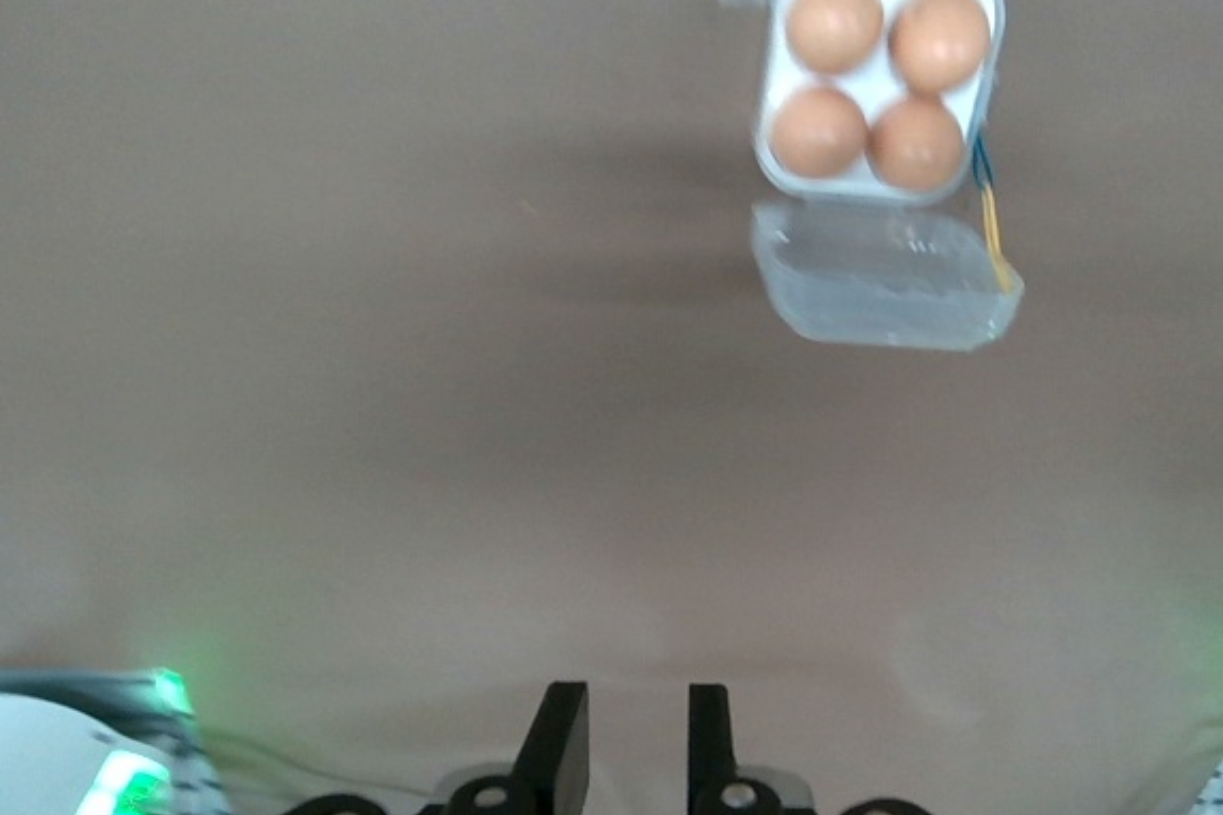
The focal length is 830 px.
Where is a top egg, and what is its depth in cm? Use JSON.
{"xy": [837, 11], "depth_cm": 35.2}
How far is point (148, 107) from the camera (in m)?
0.38
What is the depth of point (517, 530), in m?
0.52
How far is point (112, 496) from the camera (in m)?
0.48
